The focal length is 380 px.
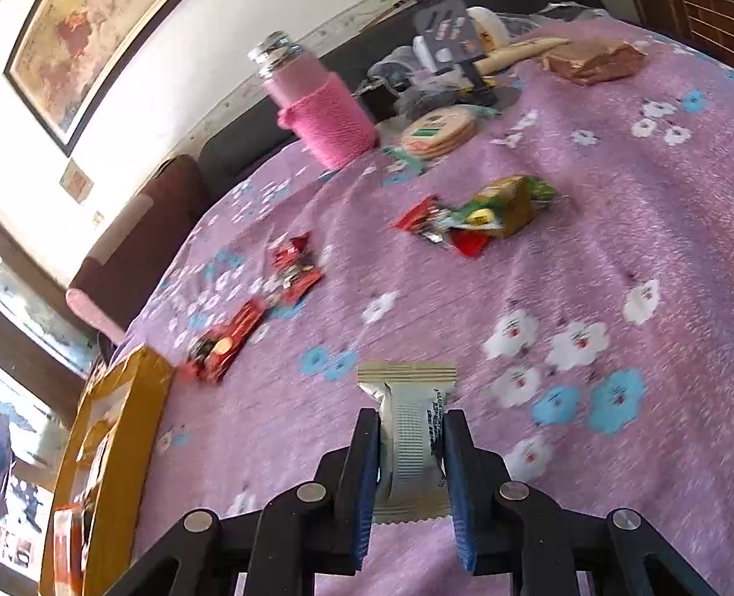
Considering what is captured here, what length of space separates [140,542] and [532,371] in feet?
1.059

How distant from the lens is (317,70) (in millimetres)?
364

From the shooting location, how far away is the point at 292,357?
250 millimetres

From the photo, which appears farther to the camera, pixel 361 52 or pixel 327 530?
pixel 361 52

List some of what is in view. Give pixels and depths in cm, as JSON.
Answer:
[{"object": "silver-white snack packet", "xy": [411, 423], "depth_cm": 10.9}]

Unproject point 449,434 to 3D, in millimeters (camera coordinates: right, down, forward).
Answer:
(23, 39, 101)

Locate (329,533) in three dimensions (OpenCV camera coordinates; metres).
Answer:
(-0.009, 0.050, 0.069)

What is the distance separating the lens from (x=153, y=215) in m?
1.536

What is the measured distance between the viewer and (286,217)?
0.417 metres

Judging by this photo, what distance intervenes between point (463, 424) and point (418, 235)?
169 mm

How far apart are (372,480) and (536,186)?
0.169 metres

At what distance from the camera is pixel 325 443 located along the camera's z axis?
0.186 m

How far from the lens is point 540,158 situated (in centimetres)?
22.4

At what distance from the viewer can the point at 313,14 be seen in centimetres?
129.6

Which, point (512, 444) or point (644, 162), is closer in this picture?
point (512, 444)

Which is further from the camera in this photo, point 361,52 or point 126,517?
point 361,52

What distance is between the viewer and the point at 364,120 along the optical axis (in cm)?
41.1

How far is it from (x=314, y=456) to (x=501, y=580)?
0.116 meters
